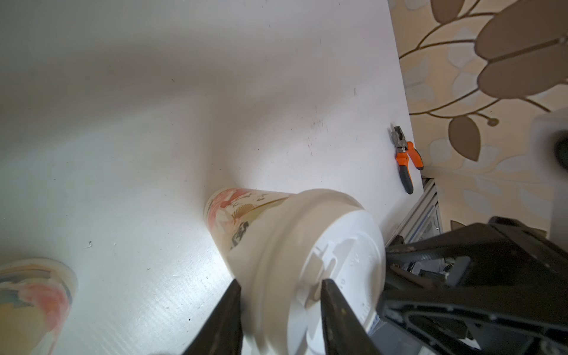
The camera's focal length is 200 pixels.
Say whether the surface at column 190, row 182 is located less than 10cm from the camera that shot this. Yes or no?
no

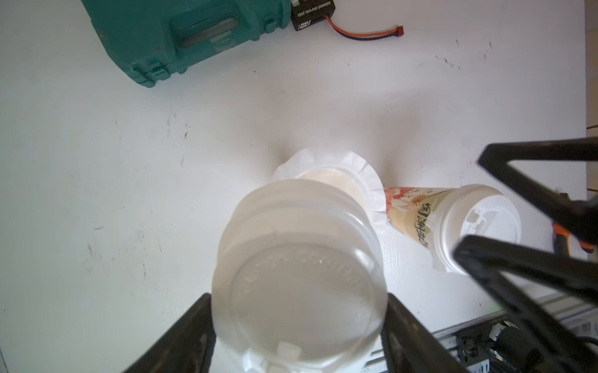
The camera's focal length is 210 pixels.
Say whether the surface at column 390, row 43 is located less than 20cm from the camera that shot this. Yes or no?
no

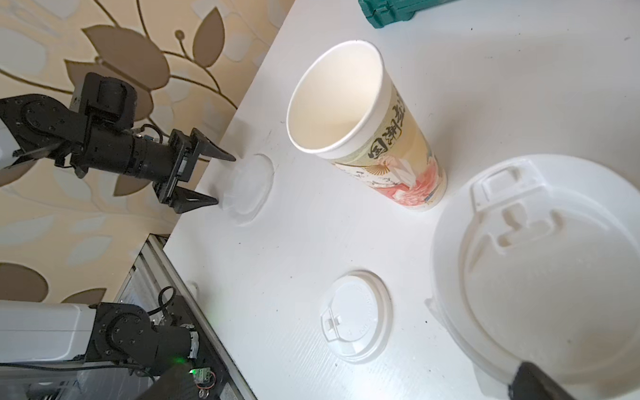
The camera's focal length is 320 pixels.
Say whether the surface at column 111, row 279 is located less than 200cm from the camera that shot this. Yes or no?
yes

